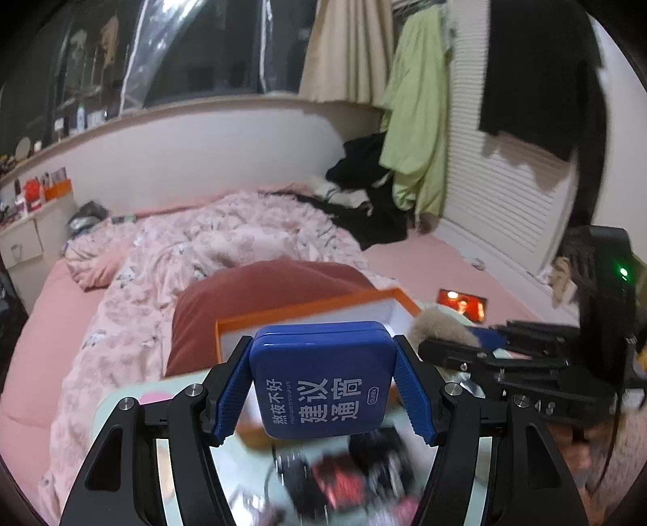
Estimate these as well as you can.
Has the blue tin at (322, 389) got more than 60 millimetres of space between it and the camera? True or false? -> True.
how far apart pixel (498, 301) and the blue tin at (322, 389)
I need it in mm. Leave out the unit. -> 844
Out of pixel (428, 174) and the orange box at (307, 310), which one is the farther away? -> pixel (428, 174)
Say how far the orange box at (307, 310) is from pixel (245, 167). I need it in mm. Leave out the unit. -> 1129
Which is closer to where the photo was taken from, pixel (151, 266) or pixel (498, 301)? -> pixel (151, 266)
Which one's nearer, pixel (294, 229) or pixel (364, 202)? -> pixel (294, 229)
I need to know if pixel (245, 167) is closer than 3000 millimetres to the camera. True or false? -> True.
